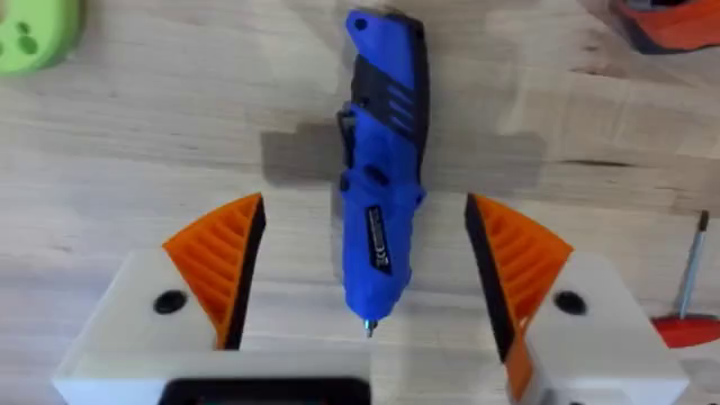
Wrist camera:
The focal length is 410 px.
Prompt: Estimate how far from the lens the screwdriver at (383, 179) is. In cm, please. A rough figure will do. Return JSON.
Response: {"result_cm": 24}

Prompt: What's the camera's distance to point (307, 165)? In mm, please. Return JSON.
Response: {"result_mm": 281}

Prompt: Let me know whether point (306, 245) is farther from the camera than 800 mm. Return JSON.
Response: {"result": false}

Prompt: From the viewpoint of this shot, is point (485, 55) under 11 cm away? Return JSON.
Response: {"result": false}

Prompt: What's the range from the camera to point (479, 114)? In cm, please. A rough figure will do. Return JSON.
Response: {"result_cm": 27}

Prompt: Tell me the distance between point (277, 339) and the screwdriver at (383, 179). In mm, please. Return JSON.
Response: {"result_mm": 184}

